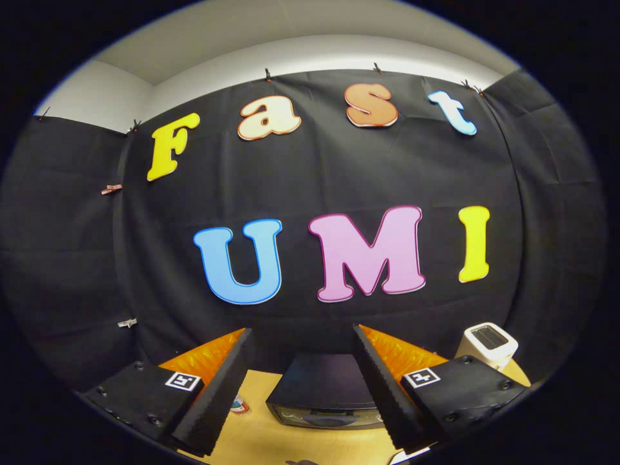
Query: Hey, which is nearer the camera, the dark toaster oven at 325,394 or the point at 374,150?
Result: dark toaster oven at 325,394
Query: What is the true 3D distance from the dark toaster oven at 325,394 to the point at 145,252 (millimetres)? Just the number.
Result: 859
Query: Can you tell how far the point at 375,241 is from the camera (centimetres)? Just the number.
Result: 61.5
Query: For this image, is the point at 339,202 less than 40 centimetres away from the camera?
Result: no
